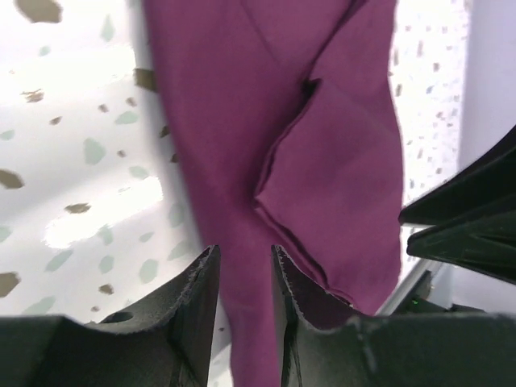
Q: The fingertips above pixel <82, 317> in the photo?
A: yes
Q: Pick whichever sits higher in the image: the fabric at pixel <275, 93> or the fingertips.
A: the fabric at pixel <275, 93>
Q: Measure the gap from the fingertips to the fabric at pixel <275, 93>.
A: 6.5 in
